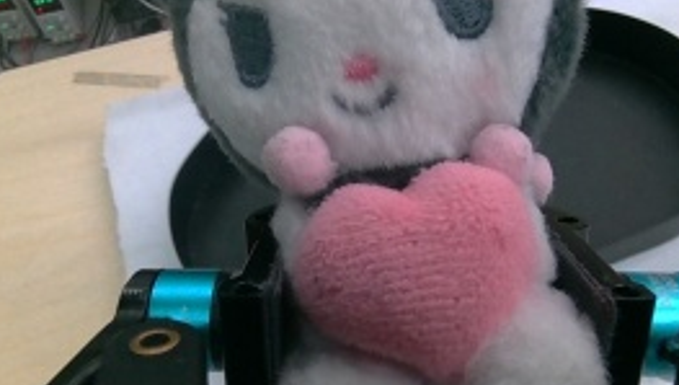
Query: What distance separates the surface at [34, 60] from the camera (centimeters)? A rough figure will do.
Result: 138 centimeters
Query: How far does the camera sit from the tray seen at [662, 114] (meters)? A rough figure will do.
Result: 0.32 meters
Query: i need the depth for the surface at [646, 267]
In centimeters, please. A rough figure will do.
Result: 26 centimeters
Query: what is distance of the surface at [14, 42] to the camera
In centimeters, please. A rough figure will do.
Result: 141 centimeters
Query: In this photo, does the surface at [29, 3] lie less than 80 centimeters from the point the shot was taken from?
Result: No
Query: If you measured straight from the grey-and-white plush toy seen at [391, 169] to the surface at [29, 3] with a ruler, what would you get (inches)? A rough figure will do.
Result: 59 inches
